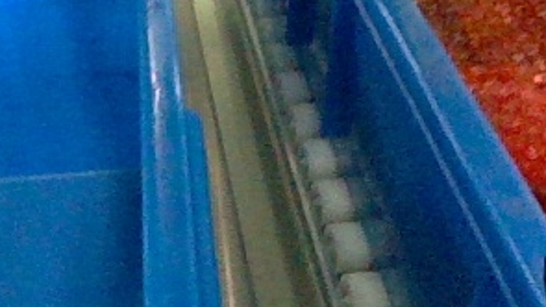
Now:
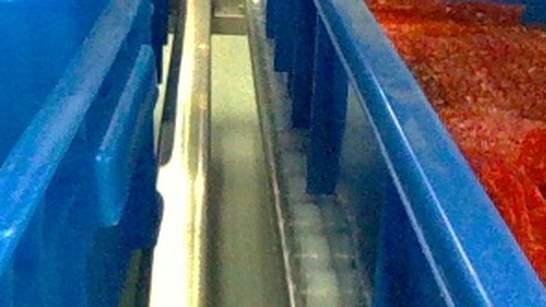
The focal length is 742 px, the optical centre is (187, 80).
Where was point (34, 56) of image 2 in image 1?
[24, 54]
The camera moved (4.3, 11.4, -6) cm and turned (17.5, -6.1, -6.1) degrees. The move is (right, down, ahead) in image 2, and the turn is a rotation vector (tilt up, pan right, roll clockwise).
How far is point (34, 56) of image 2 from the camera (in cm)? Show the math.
Same point in image 1: (24, 54)
Lens distortion: small
With the camera's turn undone = (24, 54) rotated by (-17.5, 6.1, 6.1) degrees = (93, 270)
Disparity in y = 270 - 56 = 214 px
Pixels from centre = 270 - 80 = 190 px
Depth = (focal length × move down - pixels from centre × move ahead) / disparity = (742 × 11.4 - 190 × (-6)) / 214 = (8458.8 - (-1140)) / 214 = 9598.8 / 214 = 44.9 cm
